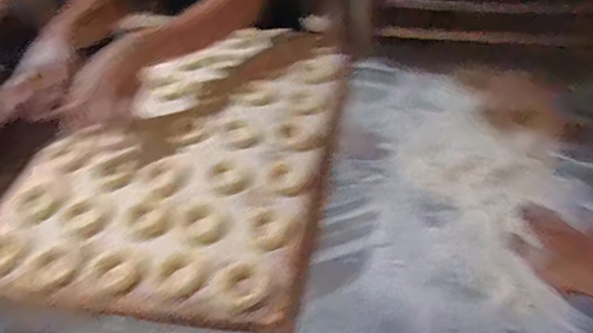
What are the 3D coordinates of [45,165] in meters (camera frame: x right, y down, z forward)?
(-0.367, -0.002, 0.754)

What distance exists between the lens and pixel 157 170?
2.344 feet

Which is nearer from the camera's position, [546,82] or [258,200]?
[258,200]

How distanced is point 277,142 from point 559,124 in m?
0.501

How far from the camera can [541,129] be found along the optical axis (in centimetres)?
86.1

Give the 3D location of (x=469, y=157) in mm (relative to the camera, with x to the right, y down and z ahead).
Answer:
(256, -13, 702)

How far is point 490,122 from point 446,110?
0.235ft

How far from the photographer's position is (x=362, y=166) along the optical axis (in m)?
0.725

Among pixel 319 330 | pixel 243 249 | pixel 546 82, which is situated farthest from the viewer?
pixel 546 82

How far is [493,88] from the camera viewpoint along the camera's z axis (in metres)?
0.873

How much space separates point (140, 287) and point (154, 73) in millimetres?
443

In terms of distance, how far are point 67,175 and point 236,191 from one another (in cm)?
26.1

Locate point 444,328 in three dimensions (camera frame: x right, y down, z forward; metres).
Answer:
(0.164, 0.180, 0.534)

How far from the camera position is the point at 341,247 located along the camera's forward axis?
0.630 m

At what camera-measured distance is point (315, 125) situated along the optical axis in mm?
764

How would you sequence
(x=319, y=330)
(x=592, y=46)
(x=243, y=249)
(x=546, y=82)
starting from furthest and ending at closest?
(x=546, y=82) → (x=592, y=46) → (x=243, y=249) → (x=319, y=330)

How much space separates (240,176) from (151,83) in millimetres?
314

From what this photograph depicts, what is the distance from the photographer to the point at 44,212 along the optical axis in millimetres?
699

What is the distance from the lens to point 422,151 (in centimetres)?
72.5

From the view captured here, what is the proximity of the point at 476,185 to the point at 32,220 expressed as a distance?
60.9 centimetres

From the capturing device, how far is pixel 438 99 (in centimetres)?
80.8

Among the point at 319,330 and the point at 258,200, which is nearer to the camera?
the point at 319,330

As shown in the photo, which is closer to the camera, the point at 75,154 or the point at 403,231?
the point at 403,231
